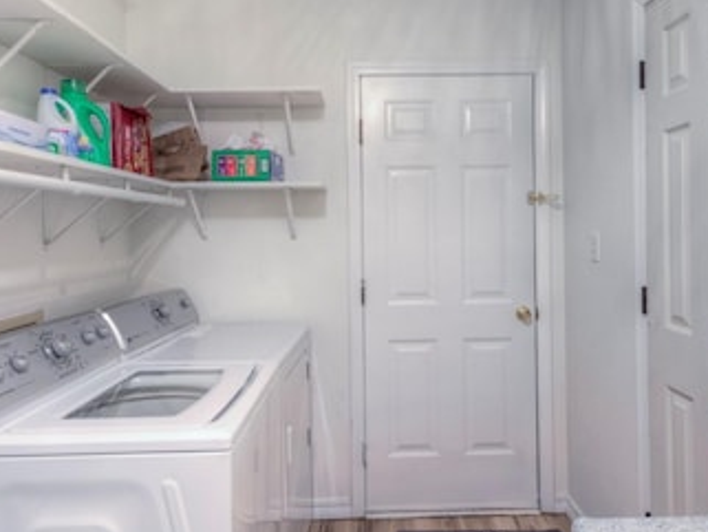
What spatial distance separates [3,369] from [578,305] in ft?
6.75

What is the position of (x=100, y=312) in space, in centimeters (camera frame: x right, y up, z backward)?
(-84, -14, -194)

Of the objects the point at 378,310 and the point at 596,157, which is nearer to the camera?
the point at 596,157

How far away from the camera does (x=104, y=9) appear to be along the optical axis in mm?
2354

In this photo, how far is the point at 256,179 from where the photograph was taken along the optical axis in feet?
7.75

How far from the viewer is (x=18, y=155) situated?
131cm

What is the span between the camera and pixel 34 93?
1.96 m

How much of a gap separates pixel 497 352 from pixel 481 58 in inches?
54.5

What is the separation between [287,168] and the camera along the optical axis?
260 cm

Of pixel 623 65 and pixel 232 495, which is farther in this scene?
pixel 623 65

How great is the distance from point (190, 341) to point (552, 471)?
1741 millimetres

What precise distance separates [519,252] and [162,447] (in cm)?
185

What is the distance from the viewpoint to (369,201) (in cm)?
259

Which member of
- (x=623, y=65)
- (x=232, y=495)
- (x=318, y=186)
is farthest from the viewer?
(x=318, y=186)

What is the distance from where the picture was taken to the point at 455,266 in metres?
2.61

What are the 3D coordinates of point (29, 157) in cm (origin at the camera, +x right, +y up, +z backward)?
(-76, 26, -135)

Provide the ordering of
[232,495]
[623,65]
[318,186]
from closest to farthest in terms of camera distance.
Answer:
1. [232,495]
2. [623,65]
3. [318,186]

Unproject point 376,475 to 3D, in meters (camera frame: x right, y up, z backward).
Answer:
(0.12, -0.96, -2.68)

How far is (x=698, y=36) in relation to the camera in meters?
1.42

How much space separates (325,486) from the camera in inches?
106

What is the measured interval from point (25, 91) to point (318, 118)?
116 centimetres

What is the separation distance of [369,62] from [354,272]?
38.6 inches
